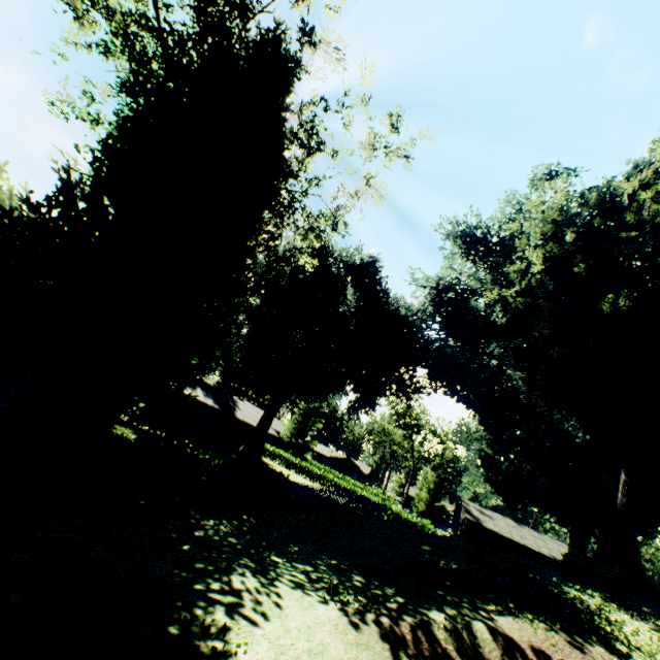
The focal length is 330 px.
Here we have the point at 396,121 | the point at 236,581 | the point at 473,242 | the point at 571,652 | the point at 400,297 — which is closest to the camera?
the point at 236,581

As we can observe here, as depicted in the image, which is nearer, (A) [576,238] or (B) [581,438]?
(B) [581,438]

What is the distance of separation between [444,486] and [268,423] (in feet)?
151

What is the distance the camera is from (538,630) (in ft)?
31.2

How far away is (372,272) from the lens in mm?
35719

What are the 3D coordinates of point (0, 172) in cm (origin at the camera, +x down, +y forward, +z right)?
(-616, 1293, -1291)

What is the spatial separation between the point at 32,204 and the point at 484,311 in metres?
30.0

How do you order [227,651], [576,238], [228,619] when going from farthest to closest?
[576,238], [228,619], [227,651]

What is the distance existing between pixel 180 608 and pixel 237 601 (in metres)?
1.27

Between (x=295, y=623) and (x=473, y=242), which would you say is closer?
(x=295, y=623)

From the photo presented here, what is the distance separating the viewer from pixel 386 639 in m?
7.07

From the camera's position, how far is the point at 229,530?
40.1 ft

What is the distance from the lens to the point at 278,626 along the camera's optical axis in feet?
20.3

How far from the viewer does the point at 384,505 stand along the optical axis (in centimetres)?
3084

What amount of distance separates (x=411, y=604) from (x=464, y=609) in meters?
1.89

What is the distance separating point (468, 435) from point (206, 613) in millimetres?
43984

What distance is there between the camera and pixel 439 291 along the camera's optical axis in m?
29.0

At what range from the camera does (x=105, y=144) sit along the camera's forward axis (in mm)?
12945

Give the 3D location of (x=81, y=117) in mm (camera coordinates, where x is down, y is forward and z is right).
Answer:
(-9034, 14000, -10522)

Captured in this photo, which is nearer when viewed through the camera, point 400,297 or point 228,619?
point 228,619

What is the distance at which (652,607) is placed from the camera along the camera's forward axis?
13992 millimetres

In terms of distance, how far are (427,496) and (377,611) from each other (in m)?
64.8

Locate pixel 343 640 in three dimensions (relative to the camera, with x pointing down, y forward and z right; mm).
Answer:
(6076, 6449, 272)
